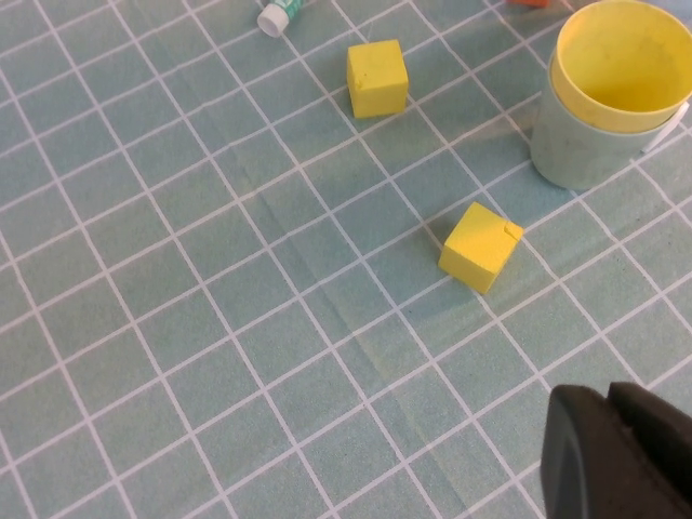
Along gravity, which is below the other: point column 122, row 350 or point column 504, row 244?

point column 122, row 350

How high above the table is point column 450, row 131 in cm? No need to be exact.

0

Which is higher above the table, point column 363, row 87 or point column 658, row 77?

point column 658, row 77

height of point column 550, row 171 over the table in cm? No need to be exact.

2

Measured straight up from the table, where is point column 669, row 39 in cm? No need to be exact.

9

